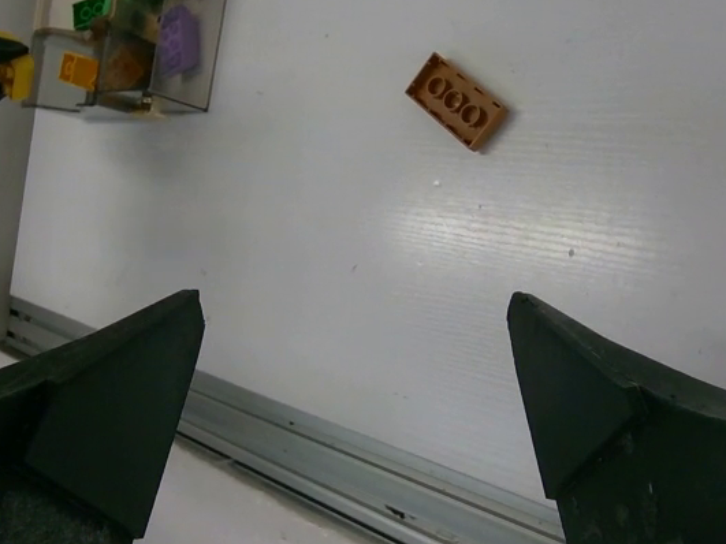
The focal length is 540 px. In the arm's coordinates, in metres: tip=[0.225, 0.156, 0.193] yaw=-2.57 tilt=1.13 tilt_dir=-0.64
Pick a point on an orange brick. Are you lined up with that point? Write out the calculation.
Orange brick: at (455, 101)
Where the gripper would land if it went straight down: (561, 309)
Offset right in the image: about -0.055 m
Offset up in the image: about 0.127 m
Image right, in the arm's axes = (cos(yaw), sin(yaw)) = (cos(-2.57), sin(-2.57)) = (-0.841, -0.541)
Image up, in the arm's axes = (-sin(yaw), cos(yaw)) = (0.541, -0.841)
Move = offset right * image right + offset up * image up = -0.055 * (-0.841, -0.541) + 0.127 * (0.541, -0.841) = (0.115, -0.077) m
Goal = tip + move = (0.225, 0.156) + (0.115, -0.077) = (0.340, 0.079) m
Length of the move = sqrt(0.115^2 + (-0.077)^2) = 0.138 m
Lined up (within 0.02 m)? 0.138 >= 0.02, so no
